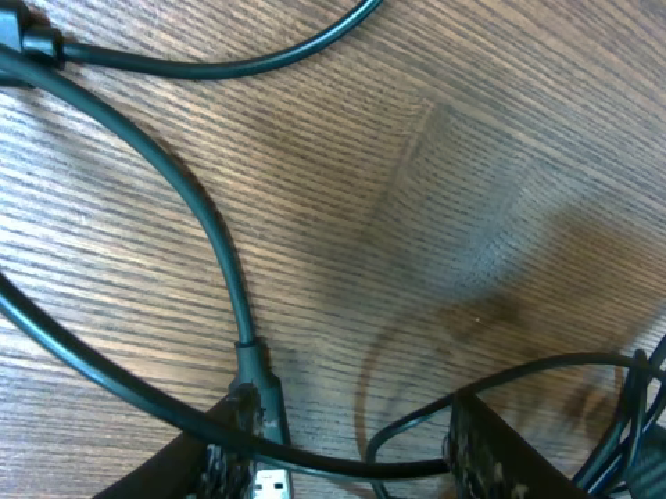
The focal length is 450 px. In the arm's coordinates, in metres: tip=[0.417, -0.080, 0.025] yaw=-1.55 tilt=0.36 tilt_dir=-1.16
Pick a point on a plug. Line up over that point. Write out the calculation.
Plug: pixel (20, 33)
Spot straight below the gripper: (316, 330)
Error right in the picture ≈ -0.055 m
Error up in the picture ≈ 0.073 m
Picture right, in the arm's axes = (cos(yaw), sin(yaw)) = (cos(-1.55), sin(-1.55)) = (0.021, -1.000)
Picture up, in the arm's axes = (-sin(yaw), cos(yaw)) = (1.000, 0.021)
Move = error right × picture right + error up × picture up = -0.055 × (0.021, -1.000) + 0.073 × (1.000, 0.021) = (0.072, 0.057) m
Goal = tip + move = (0.417, -0.080) + (0.072, 0.057) = (0.489, -0.023) m
Distance to move = √(0.072² + 0.057²) = 0.092 m
Lined up already (within 0.02 m)? 0.092 ≥ 0.02, so no
